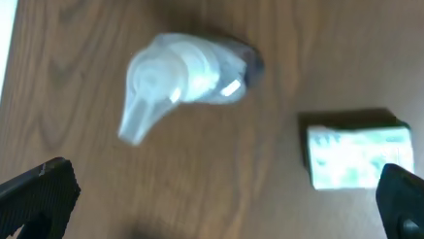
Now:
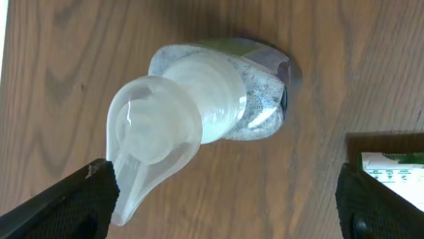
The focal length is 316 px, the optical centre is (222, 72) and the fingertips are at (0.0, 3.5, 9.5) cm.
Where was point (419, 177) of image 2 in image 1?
[348, 140]
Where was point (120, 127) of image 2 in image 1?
[137, 78]
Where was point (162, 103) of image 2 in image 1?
[165, 62]
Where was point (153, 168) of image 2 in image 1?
[158, 105]
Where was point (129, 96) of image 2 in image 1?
[144, 59]
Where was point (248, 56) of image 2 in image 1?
[222, 44]
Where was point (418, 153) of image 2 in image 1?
[348, 123]
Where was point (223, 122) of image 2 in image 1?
[203, 85]
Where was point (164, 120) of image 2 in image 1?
[166, 73]
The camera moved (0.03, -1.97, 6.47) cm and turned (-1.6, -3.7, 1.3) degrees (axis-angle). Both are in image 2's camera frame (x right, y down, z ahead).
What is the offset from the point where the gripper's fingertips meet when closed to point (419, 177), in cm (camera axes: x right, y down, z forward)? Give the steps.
Same point in image 1: (348, 140)
Lens distortion: small
Corrected for the turn = (348, 140) rotated by (1.6, 3.7, -1.3) degrees = (373, 129)
Disparity in y = 129 - 177 = -48 px
Pixels from centre = 129 - 72 = 57 px
Depth = (focal length * move down - pixels from centre * move ahead) / disparity = (316 * (-1.97) - 57 * 6.47) / (-48) = (-622.52 - 368.79) / (-48) = -991.31 / (-48) = 20.7 cm
Right of the camera ~ 13.1 cm
Down from the camera ~ 7.0 cm
Offset = (right, down, depth) - fingertips = (13.1, 7.0, 20.7) - (0.0, 3.5, 9.5) = (13.1, 3.5, 11.2) cm
Would closing now pinch that exact spot? no
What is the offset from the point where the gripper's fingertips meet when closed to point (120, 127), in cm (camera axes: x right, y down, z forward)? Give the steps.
Same point in image 1: (137, 78)
Lens distortion: small
Corrected for the turn = (137, 78) rotated by (1.6, 3.7, -1.3) degrees = (159, 71)
Disparity in y = 71 - 127 = -56 px
Pixels from centre = 71 - 72 = -1 px
Depth = (focal length * move down - pixels from centre * move ahead) / disparity = (316 * (-1.97) - (-1) * 6.47) / (-56) = (-622.52 - (-6.47)) / (-56) = -616.05 / (-56) = 11.0 cm
Right of the camera = (x - centre x) * depth / focal length = (120 - 222) * 11.0 / 316 = -3.6 cm
Down from the camera = (y - centre y) * depth / focal length = (127 - 72) * 11.0 / 316 = 1.9 cm
Offset = (right, down, depth) - fingertips = (-3.6, 1.9, 11.0) - (0.0, 3.5, 9.5) = (-3.6, -1.6, 1.5) cm
Would closing now pinch that exact spot? no
